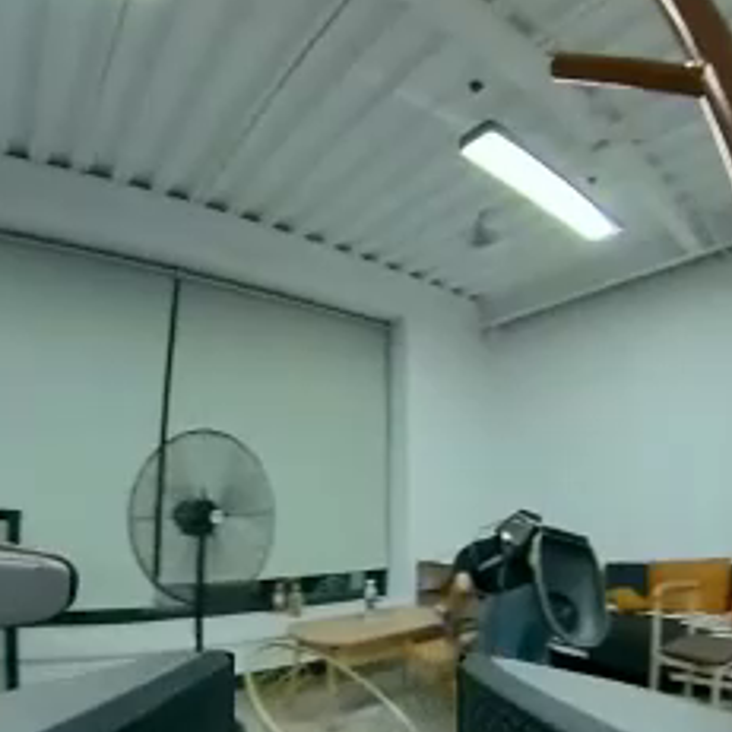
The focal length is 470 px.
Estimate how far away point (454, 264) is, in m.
3.406
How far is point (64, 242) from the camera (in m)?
2.414
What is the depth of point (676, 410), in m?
2.742
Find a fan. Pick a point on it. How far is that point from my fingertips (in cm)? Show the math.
Where the fingertips would meet: pixel (310, 649), depth ≈ 10.7 cm
Fan: pixel (201, 508), depth ≈ 206.7 cm
Ahead = object depth - fingertip depth = 206.7 - 10.7 = 196.0 cm
Right of the fingertips ≈ -61.3 cm
Down from the fingertips ≈ 32.1 cm
Total distance = √(ahead² + right² + down²) = √(196.0² + (-61.3)² + 32.1²) = 207.9 cm
